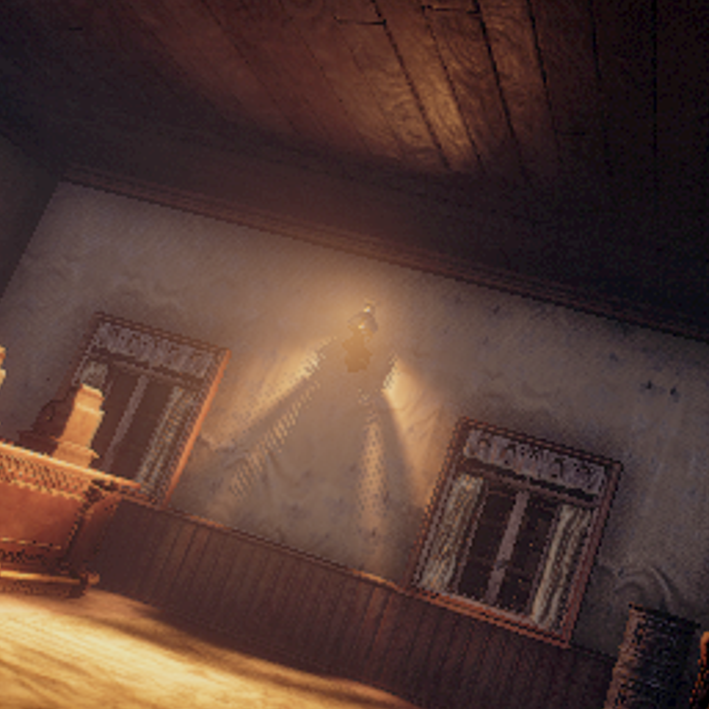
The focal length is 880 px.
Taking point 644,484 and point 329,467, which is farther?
point 329,467

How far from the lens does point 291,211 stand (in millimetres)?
9171

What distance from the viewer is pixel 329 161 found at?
7574 millimetres

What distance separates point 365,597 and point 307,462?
1394 millimetres

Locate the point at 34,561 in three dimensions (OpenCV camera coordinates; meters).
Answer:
(-2.30, 1.57, 7.26)

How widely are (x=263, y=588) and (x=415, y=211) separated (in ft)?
12.0

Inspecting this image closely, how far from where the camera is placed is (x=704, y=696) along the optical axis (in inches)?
141

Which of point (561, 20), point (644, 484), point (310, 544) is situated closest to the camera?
point (561, 20)

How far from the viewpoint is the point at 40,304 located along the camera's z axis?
33.0ft

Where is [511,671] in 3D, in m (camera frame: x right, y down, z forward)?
(1.36, 2.68, 7.27)

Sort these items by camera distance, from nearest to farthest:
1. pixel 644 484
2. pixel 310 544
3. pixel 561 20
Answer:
1. pixel 561 20
2. pixel 644 484
3. pixel 310 544

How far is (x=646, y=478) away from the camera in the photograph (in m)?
7.40

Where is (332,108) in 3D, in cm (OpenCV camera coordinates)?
(-9, -178, 663)

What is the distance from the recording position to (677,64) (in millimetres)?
4454

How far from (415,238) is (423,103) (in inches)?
103

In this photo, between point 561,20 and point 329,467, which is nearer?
point 561,20

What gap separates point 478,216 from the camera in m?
7.43

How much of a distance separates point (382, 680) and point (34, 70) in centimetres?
596

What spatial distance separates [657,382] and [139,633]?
15.3 feet

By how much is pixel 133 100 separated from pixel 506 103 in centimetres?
372

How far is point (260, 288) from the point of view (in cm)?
928

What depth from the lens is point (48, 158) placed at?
33.5ft
